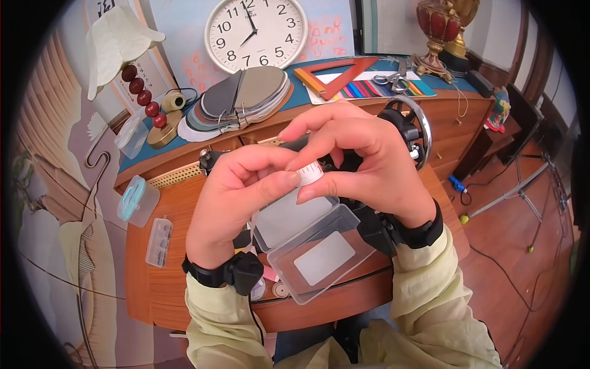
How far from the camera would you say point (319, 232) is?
0.37 metres

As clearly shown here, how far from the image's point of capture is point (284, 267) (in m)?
0.34

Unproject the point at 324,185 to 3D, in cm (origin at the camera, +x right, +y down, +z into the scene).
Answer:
(1.9, 0.1, 14.2)

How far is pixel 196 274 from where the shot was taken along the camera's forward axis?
0.18m

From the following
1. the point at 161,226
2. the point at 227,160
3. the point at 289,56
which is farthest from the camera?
the point at 289,56

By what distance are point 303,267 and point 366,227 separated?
0.616 feet

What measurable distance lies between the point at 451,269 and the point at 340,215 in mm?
243

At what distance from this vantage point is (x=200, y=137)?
1.370 feet

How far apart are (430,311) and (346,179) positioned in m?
0.25

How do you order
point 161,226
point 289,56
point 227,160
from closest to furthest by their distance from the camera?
point 227,160 < point 161,226 < point 289,56

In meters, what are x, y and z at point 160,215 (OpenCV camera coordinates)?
(-0.410, 0.091, 0.437)

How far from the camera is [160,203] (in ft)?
1.48

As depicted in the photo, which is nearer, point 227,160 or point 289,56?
point 227,160

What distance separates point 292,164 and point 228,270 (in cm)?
15.0

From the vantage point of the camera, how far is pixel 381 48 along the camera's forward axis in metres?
0.53

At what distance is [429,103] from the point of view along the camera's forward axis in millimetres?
438

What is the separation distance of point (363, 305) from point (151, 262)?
50.2cm

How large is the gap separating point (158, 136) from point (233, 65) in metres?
0.33

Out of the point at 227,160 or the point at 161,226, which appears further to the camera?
the point at 161,226

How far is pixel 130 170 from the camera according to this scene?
0.42 metres

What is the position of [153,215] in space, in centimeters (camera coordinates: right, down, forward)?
(-44.6, 9.5, 43.6)

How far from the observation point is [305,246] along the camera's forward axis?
1.172 ft
